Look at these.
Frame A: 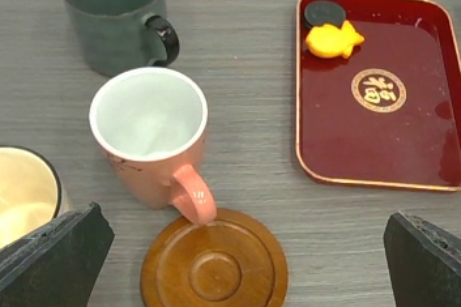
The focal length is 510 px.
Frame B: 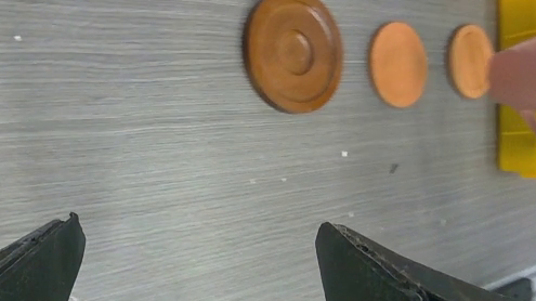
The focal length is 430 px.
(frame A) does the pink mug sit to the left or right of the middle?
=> left
